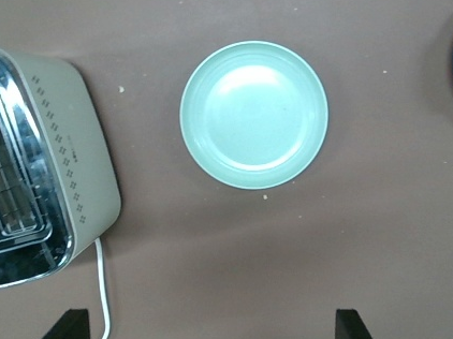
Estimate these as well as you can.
Could you tell me how far to the left or right the toaster is from the fingers?
(A) 9 inches to the right
(B) 9 inches to the left
(B) 9 inches to the left
Tell me the along-axis distance from the gripper's tips to the toaster.
(A) 6 inches
(B) 2 inches
(C) 4 inches
(D) 11 inches
(D) 11 inches
In this wrist-cam shot, should you move up or down to point straight at the toaster?
(A) down
(B) up
(B) up
